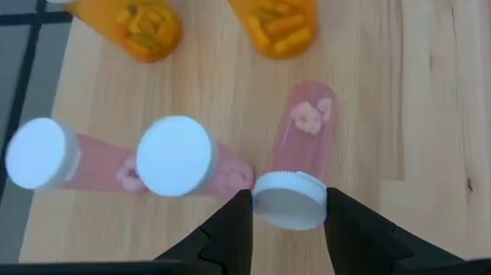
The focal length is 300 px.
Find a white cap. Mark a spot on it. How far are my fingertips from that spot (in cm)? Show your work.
Where the fingertips would meet: at (287, 203), depth ≈ 11.0 cm
White cap: at (43, 156), depth ≈ 10.6 cm
Ahead = object depth - fingertip depth = 10.6 - 11.0 = -0.4 cm
Right of the fingertips ≈ -8.7 cm
Down from the fingertips ≈ -1.7 cm
Straight-line distance = √(ahead² + right² + down²) = √((-0.4)² + (-8.7)² + (-1.7)²) = 8.9 cm
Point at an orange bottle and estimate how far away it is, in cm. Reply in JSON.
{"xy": [125, 8], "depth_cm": 14.0}
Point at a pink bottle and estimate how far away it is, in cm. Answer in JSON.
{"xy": [289, 189], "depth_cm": 9.5}
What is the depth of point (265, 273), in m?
0.140
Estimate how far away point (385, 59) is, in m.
0.293
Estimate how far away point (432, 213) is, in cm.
25.9
